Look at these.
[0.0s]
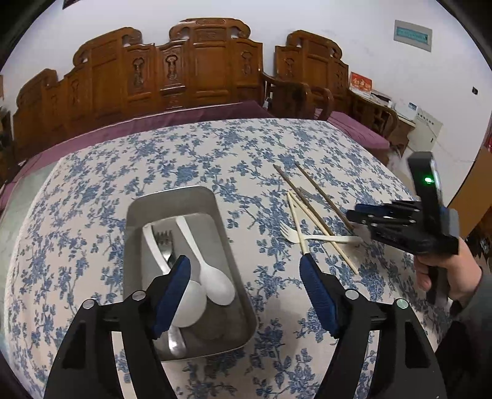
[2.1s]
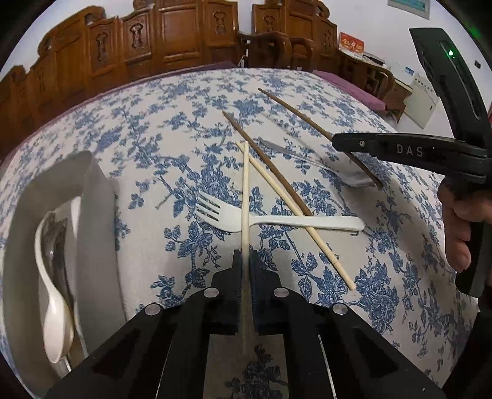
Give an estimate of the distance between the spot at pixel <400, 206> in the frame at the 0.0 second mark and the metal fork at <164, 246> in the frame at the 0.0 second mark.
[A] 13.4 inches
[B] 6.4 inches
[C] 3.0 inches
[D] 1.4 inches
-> A
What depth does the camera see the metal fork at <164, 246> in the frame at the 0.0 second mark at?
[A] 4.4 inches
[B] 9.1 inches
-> B
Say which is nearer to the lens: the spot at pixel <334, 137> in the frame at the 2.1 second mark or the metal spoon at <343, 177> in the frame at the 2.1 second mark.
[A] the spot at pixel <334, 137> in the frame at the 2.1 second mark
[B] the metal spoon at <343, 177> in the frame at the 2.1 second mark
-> A
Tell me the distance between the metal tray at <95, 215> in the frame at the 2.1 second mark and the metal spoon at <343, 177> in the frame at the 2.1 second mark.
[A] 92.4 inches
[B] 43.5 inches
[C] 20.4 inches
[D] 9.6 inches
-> D
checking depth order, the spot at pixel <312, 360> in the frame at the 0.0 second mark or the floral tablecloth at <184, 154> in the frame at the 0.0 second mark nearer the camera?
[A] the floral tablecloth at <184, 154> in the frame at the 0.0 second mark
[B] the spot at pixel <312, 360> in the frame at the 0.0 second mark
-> B
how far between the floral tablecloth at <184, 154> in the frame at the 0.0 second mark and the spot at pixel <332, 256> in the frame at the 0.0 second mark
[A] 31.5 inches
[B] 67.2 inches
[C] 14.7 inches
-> C
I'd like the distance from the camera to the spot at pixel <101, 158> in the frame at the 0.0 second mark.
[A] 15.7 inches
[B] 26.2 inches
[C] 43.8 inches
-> A
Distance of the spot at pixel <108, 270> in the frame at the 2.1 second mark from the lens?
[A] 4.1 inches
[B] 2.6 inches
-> A
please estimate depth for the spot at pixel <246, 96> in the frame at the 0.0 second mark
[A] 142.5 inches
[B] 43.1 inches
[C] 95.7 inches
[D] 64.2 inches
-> B
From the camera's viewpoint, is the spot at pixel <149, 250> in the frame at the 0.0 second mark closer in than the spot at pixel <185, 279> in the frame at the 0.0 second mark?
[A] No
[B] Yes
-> A
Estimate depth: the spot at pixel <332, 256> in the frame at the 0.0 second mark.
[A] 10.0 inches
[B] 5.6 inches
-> A
